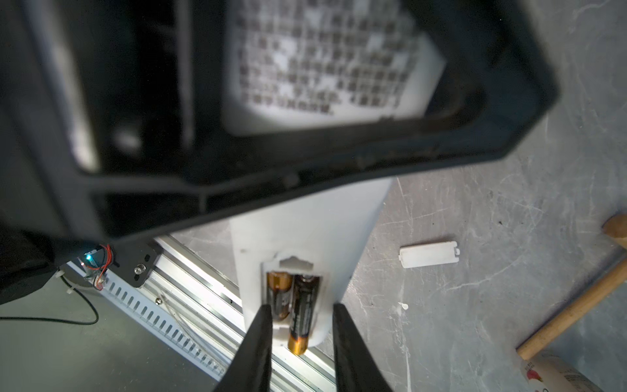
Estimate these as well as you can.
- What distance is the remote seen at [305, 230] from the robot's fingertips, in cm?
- Close to 5 cm.
